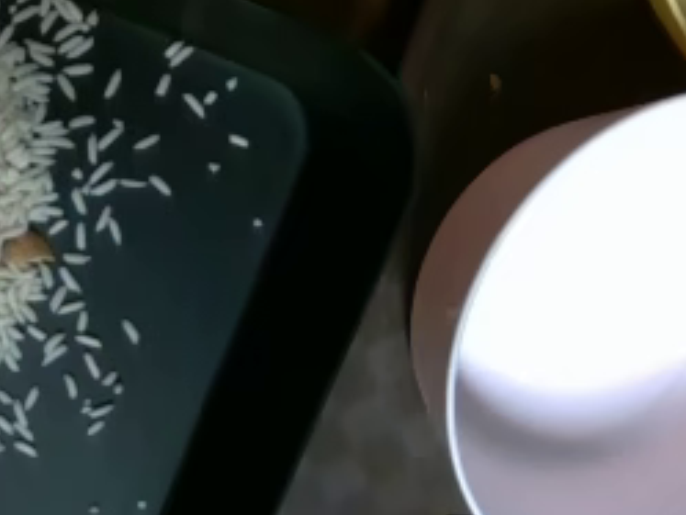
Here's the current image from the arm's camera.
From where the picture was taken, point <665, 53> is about 24.4 centimetres away.
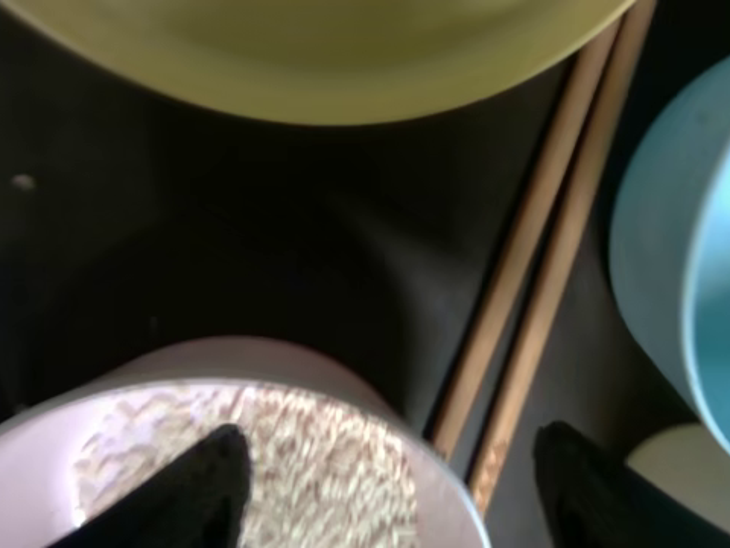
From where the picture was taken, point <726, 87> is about 9.6 centimetres away.
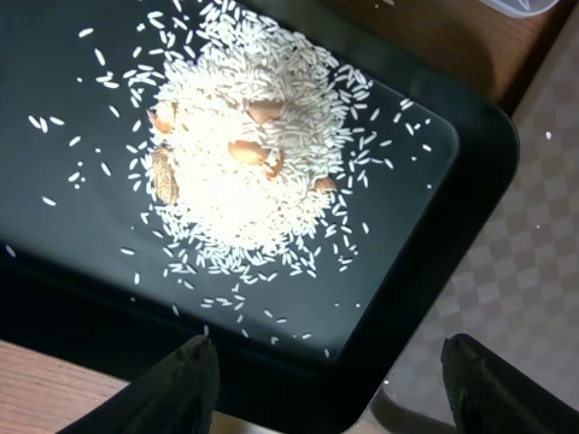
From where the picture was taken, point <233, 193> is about 19.5 centimetres away.
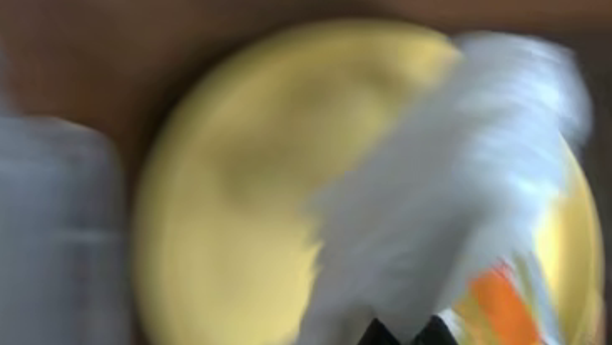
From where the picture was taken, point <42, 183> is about 23.9 centimetres away.
